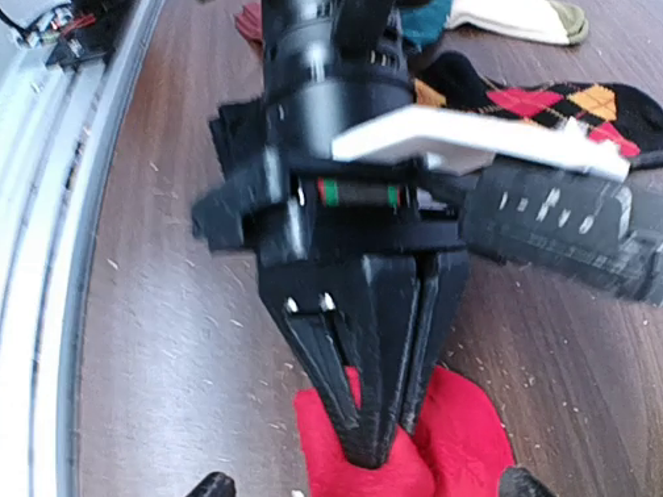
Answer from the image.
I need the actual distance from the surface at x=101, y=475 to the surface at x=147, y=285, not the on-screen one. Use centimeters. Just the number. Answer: 9.8
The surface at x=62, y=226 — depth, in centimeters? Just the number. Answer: 23.7
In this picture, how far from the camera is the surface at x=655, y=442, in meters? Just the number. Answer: 0.171
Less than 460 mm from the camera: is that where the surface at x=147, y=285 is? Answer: Yes.
